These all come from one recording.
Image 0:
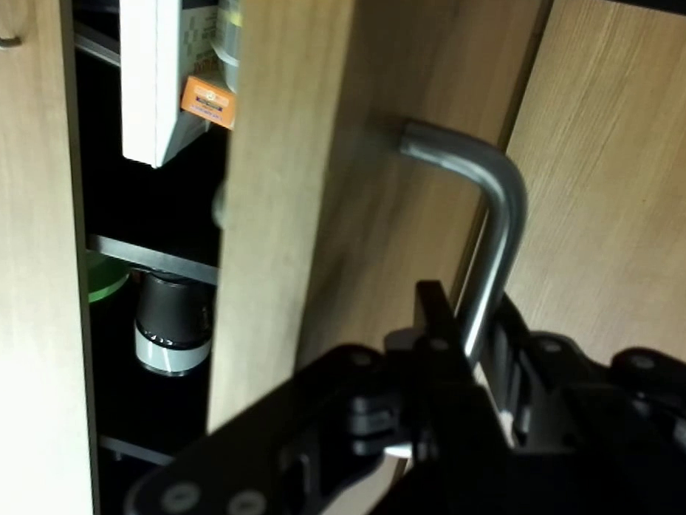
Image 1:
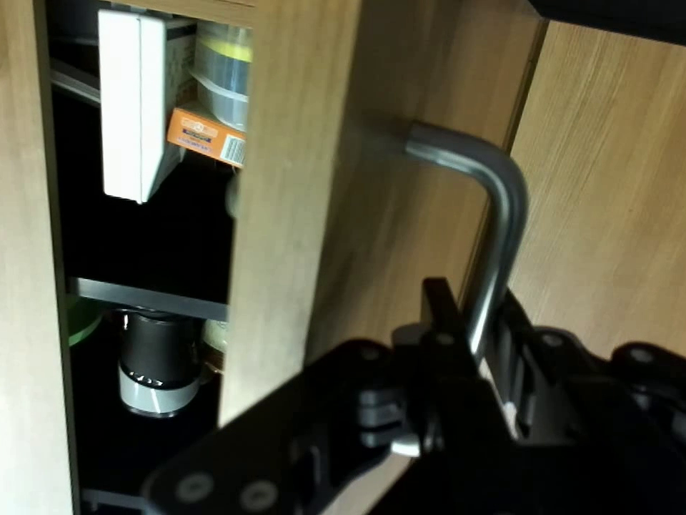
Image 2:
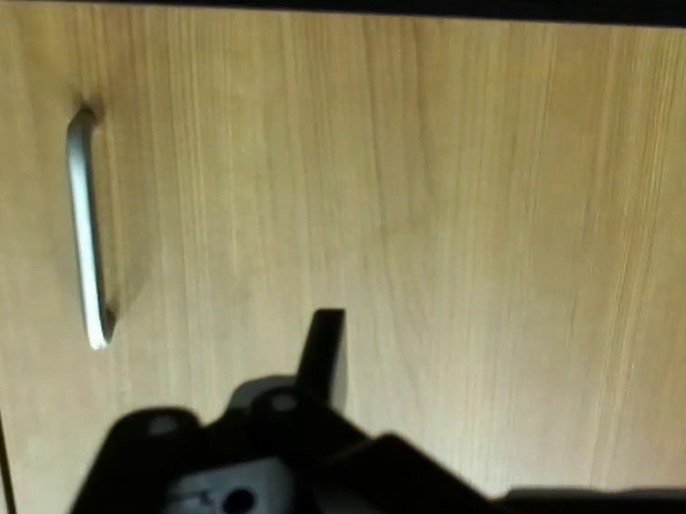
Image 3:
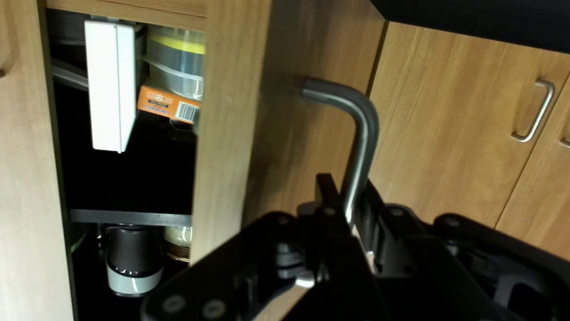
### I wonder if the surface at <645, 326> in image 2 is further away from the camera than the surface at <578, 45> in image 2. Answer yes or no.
yes

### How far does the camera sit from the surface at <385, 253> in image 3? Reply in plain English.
It's roughly 124 mm from the lens.

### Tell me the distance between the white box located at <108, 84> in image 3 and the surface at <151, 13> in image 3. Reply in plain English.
Around 137 mm, point to point.

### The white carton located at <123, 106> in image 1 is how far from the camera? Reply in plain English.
Roughly 564 mm from the viewpoint.

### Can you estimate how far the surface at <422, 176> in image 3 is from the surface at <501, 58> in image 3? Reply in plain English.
229 mm

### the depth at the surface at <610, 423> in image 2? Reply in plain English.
424 mm from the camera.

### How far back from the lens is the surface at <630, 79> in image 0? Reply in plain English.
Its depth is about 463 mm.

